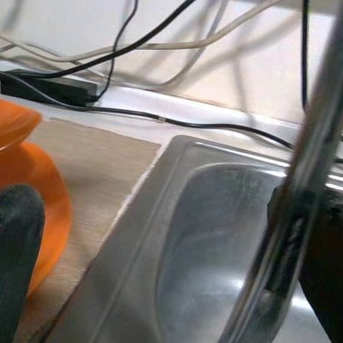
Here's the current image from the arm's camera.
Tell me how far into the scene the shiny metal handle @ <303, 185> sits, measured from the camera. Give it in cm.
About 8.3 centimeters from the camera.

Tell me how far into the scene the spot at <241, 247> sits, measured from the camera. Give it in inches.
Depth: 18.2 inches.

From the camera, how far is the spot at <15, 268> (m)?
Maybe 0.073 meters.

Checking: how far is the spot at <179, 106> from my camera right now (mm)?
About 528 millimeters from the camera.

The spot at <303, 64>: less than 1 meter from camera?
yes

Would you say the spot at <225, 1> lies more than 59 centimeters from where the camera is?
no

